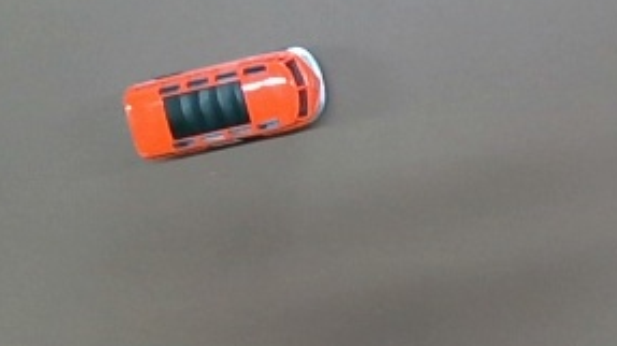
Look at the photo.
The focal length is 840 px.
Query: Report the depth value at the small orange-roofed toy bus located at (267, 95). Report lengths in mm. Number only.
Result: 518
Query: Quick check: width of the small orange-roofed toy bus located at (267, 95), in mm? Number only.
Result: 50
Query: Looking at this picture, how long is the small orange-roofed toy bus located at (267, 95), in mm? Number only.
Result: 124
